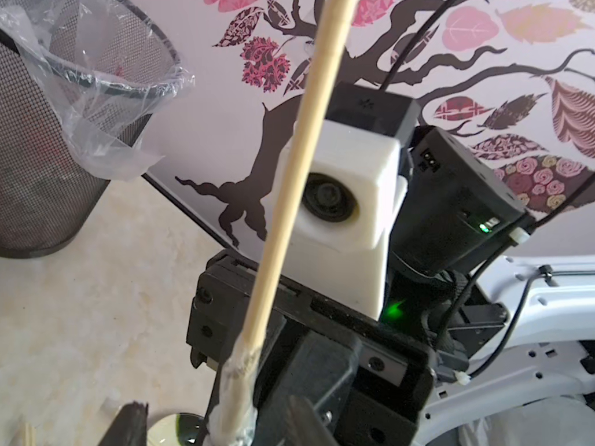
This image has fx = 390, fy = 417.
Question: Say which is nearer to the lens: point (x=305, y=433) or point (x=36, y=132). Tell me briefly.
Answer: Point (x=305, y=433) is nearer the lens.

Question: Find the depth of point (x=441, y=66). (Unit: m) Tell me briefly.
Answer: It's about 0.631 m away.

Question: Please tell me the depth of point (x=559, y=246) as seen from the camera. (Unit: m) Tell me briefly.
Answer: Point (x=559, y=246) sits about 0.734 m away.

